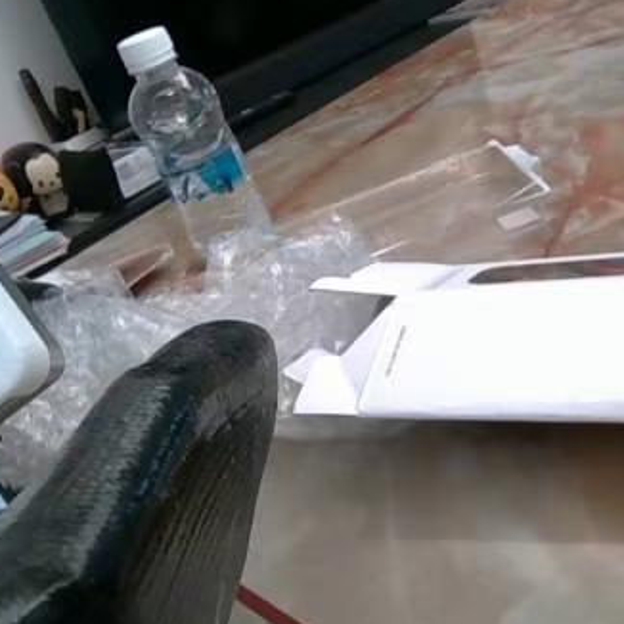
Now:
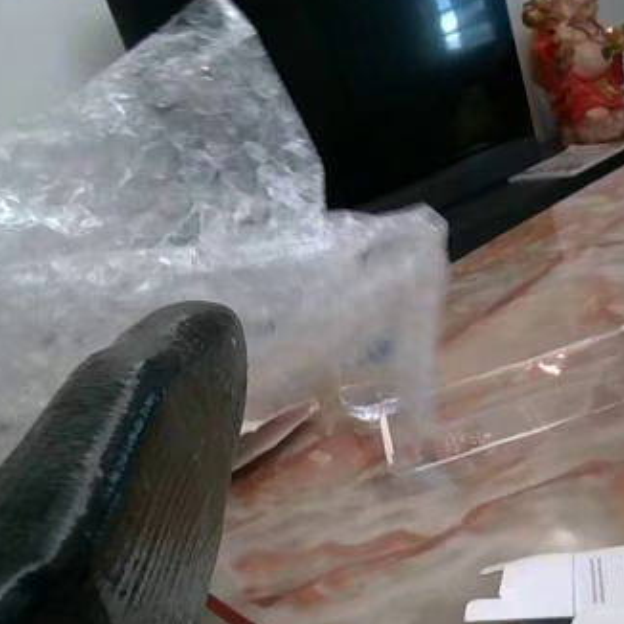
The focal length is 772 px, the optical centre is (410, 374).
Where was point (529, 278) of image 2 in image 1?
[412, 106]
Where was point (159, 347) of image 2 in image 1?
on the gripper
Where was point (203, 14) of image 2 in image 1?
out of view
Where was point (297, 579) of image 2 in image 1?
hidden
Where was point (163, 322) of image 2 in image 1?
on the gripper
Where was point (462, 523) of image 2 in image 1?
hidden
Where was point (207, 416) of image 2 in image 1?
on the gripper
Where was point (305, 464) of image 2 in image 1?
hidden
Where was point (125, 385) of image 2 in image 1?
on the gripper
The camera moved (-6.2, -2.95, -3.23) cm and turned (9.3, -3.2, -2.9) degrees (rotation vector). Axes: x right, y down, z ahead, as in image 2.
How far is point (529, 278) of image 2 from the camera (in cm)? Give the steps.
In image 1: (412, 106)
Lens distortion: small
With the camera's turn undone = (412, 106) rotated by (-9.3, 3.2, 2.9) degrees = (464, 241)
Parallax in x = 464 - 529 = -65 px
Pixels from centre = 464 - 410 = 54 px
Depth = (focal length × move right - pixels from centre × move ahead) / parallax = (772 × (-6.2) - 54 × (-3.23)) / (-65) = (-4786.4 - (-174.42)) / (-65) = -4611.98 / (-65) = 71.0 cm
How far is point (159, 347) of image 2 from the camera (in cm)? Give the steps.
In image 1: it moves with the camera, so can't triangulate
Depth by eye ≈ 7.8 cm
